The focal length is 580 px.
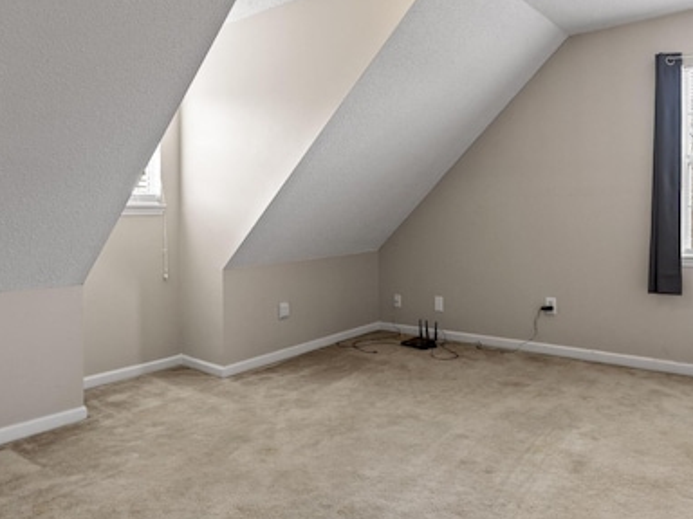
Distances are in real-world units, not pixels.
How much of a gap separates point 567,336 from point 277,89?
2584 millimetres

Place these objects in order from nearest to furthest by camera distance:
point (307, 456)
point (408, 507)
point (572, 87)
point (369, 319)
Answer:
point (408, 507) < point (307, 456) < point (572, 87) < point (369, 319)

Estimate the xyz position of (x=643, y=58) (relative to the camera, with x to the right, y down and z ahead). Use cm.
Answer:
(192, -130, 353)

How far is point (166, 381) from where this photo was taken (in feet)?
12.5

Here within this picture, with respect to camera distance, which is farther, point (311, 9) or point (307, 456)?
point (311, 9)

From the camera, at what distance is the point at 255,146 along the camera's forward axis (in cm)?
352

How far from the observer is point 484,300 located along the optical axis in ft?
14.6

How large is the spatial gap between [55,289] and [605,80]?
3.51 m

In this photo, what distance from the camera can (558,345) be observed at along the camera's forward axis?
4.09 metres

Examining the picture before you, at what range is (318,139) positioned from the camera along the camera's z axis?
10.6 ft

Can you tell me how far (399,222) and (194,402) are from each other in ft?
7.41

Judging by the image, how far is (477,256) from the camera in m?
4.47

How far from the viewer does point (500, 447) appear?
8.59 ft

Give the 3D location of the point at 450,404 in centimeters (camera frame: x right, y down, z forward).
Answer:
(58, 79, 321)

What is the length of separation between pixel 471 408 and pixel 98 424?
1909 millimetres

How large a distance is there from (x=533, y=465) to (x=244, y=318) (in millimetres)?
2162

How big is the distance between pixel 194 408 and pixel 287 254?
4.28 feet

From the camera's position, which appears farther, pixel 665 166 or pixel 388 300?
pixel 388 300

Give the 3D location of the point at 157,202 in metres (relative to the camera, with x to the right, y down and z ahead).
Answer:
(-1.22, -0.38, 3.93)

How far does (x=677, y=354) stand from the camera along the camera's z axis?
357 cm

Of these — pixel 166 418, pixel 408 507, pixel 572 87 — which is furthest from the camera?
pixel 572 87

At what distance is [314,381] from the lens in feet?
12.2
